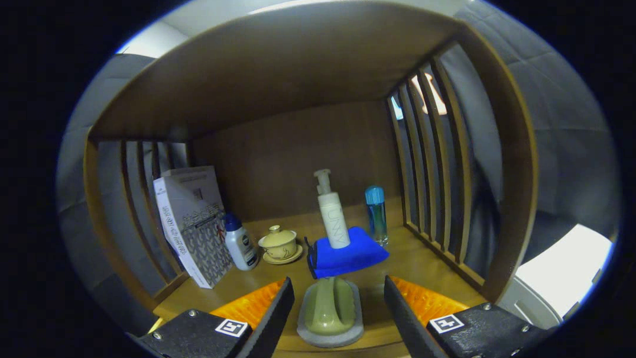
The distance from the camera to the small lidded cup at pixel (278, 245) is 338 millimetres.
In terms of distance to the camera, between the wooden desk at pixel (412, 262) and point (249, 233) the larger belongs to point (249, 233).
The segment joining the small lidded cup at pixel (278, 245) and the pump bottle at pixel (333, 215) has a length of 124 millimetres.
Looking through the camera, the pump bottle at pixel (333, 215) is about 370 millimetres away.
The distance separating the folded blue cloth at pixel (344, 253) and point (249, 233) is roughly 274 millimetres.
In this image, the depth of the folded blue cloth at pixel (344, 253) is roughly 331 millimetres.
